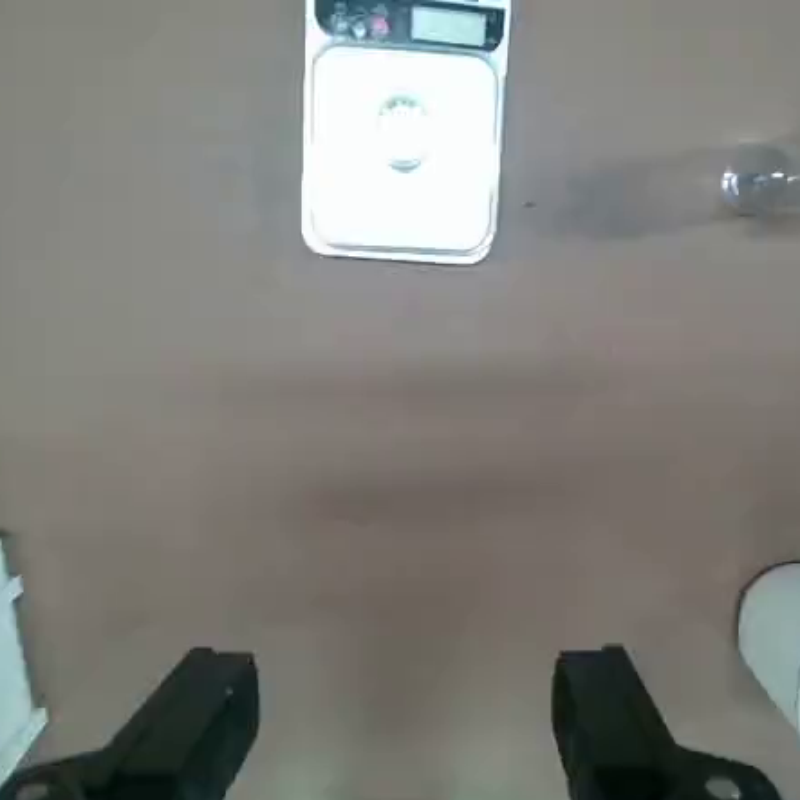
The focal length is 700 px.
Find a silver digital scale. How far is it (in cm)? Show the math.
Position in the image: (403, 73)
Opposite edges: (305, 127), (501, 132)
Span in pixels = √((501 − 305)² + (132 − 127)²) = 196 px
True span ≈ 14.7 cm
Distance from the camera = focal length × true span ÷ span in pixels = 700 × 14.7 ÷ 196 = 52.5 cm
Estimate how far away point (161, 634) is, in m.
0.642
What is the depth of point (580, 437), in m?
0.628
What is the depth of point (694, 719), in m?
0.721
